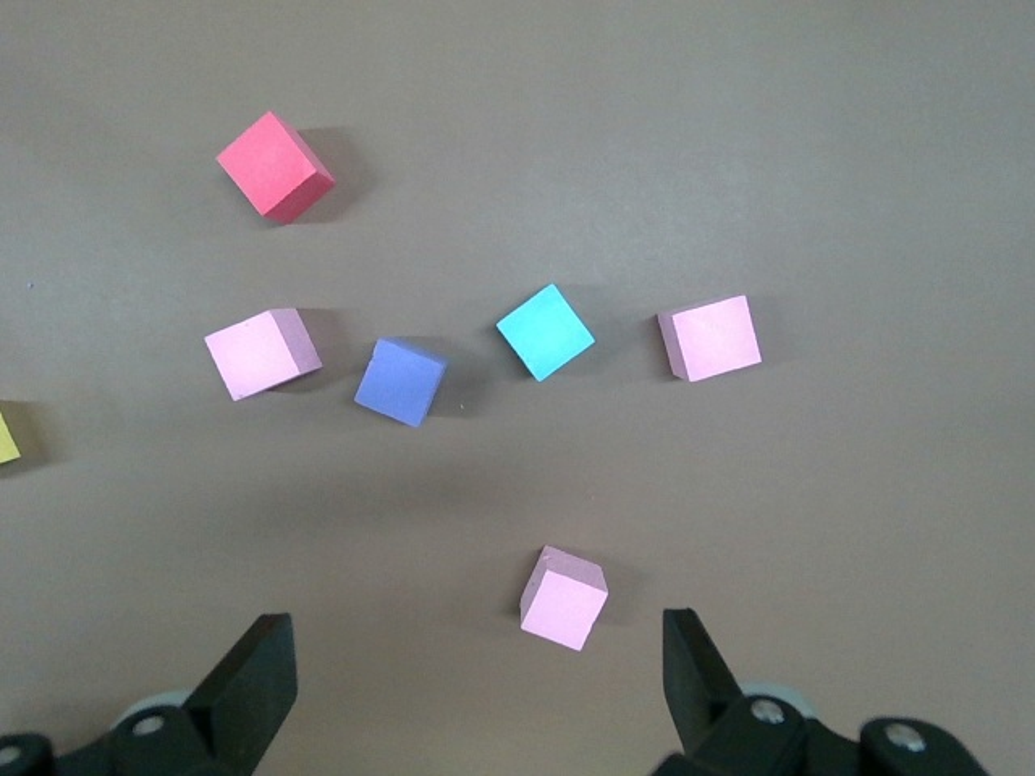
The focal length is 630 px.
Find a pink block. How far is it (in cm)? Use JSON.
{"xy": [565, 600], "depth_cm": 55.2}
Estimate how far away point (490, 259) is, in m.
0.57
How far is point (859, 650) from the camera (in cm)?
62.0
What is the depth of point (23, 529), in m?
0.61
